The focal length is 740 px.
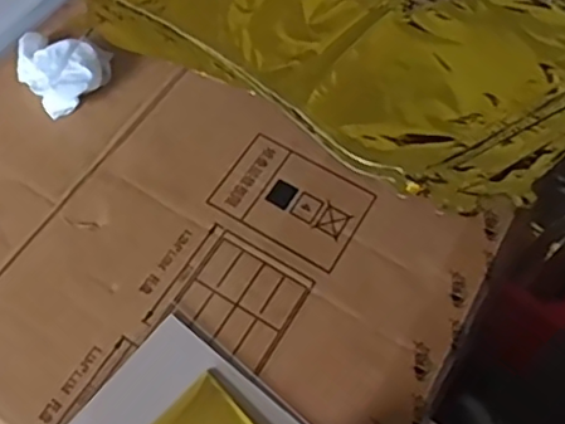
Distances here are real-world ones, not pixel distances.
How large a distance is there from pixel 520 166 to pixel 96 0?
1.113 feet

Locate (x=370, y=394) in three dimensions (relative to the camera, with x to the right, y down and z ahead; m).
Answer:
(0.048, 0.099, 0.429)

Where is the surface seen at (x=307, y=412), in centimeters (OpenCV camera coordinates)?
(1.3, 10.7, 41.9)

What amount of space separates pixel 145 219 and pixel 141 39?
15.9 centimetres

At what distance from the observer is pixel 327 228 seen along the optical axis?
477mm

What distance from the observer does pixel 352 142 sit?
504mm

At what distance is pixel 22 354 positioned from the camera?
420mm

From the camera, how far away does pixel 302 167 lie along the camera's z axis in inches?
19.59

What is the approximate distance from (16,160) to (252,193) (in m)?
0.158

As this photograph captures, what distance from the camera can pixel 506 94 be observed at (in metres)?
0.545

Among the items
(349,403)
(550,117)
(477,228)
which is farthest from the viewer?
(550,117)

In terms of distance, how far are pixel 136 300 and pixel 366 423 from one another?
0.147m

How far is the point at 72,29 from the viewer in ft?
1.829

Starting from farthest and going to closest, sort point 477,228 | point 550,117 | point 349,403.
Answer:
point 550,117
point 477,228
point 349,403

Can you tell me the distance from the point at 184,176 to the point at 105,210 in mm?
56

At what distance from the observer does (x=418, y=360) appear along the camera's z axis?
0.442 metres

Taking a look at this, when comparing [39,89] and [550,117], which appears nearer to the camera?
[39,89]

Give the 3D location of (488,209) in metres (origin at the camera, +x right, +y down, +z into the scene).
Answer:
(0.133, -0.003, 0.492)

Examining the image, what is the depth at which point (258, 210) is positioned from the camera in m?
0.479

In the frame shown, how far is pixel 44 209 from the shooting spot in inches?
18.40

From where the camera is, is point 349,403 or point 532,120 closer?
point 349,403

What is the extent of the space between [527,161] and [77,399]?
1.073 ft

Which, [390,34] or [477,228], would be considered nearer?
[477,228]
